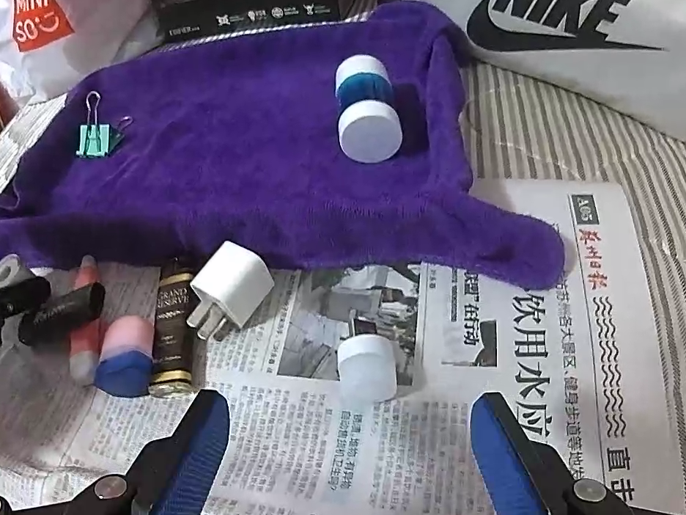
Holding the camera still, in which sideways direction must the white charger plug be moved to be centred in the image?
right
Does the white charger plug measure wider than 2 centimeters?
yep
